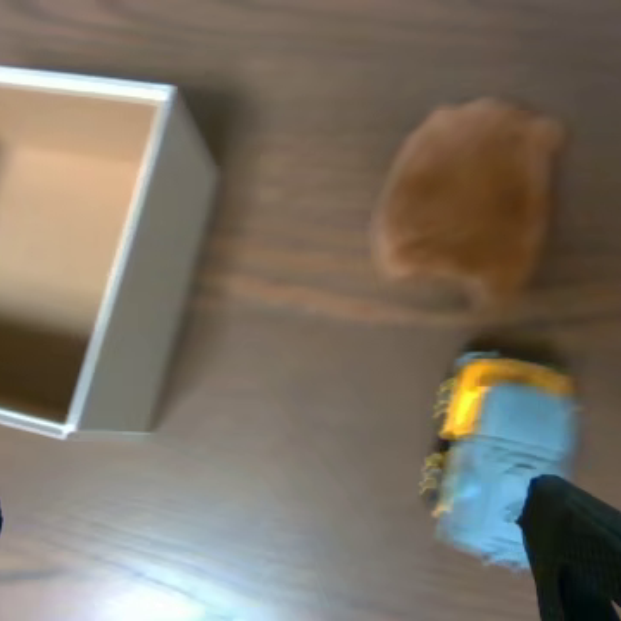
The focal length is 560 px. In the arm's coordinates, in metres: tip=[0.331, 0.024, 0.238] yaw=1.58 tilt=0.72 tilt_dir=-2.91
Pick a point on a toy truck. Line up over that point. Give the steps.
Toy truck: pixel (501, 456)
Where the gripper would land: (335, 477)
Error right in the picture ≈ 0.080 m
Error up in the picture ≈ 0.011 m
Picture right, in the arm's axes = (cos(yaw), sin(yaw)) = (cos(1.58), sin(1.58)) = (-0.009, 1.000)
Picture up, in the arm's axes = (-sin(yaw), cos(yaw)) = (-1.000, -0.009)
Move = error right × picture right + error up × picture up = 0.080 × (-0.009, 1.000) + 0.011 × (-1.000, -0.009) = (-0.012, 0.080) m
New position = tip + move = (0.331, 0.024) + (-0.012, 0.080) = (0.319, 0.104) m
Length of the move = √((-0.012)² + 0.080²) = 0.081 m
Lined up before the move (within 0.02 m)? 0.081 ≥ 0.02, so no
